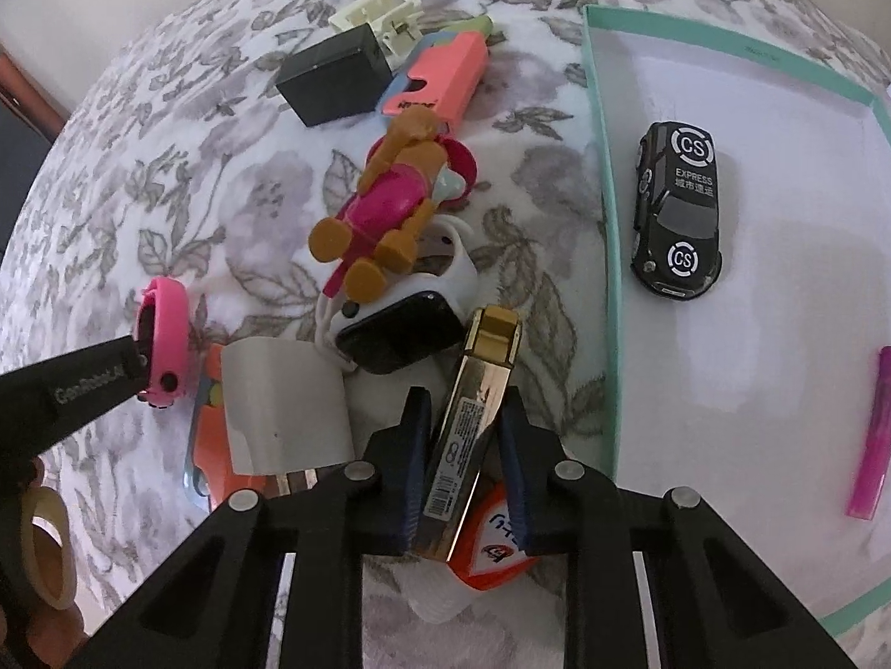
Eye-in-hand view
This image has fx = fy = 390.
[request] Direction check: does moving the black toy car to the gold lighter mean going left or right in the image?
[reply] left
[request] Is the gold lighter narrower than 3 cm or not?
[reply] yes
